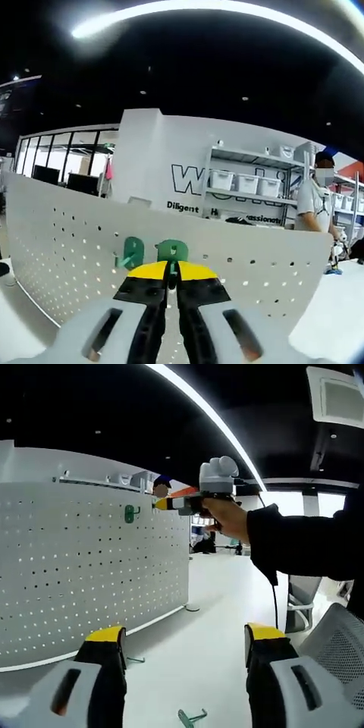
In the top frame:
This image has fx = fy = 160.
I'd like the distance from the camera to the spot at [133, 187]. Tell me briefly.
258 cm, roughly.
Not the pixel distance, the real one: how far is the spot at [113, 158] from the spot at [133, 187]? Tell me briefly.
Around 67 cm.
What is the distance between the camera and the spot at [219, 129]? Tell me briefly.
Depth: 268 cm.
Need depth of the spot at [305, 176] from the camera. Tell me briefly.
About 184 cm from the camera.
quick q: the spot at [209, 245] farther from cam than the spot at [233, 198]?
No
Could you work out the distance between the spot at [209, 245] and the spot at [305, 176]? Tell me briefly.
Looks like 247 cm.
